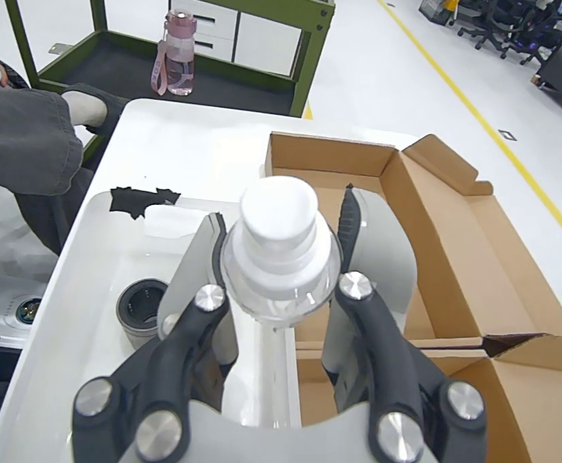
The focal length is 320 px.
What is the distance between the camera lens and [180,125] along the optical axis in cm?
56.0

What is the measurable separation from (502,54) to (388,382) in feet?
15.623

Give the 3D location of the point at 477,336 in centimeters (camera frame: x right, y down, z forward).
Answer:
(20.9, 11.3, 33.4)

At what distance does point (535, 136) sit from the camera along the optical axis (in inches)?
90.93

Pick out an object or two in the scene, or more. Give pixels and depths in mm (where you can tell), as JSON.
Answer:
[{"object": "pink bottle", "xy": [178, 52], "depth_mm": 849}, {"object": "black ring", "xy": [144, 308]}]

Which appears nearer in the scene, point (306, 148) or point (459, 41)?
point (306, 148)

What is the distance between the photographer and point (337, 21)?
9.498 feet

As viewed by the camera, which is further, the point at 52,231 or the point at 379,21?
the point at 379,21

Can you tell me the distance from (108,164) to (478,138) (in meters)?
2.293

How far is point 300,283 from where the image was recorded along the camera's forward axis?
0.309 ft

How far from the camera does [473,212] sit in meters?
0.585

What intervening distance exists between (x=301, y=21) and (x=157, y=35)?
1.903m

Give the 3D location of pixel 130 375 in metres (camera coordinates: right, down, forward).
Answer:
(-0.036, 0.035, 0.079)

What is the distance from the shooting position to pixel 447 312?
37.9cm

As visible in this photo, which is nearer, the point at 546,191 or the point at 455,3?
the point at 546,191

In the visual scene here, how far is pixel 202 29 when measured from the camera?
1745 millimetres

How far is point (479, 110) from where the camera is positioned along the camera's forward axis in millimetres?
2358

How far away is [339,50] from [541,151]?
171.1cm
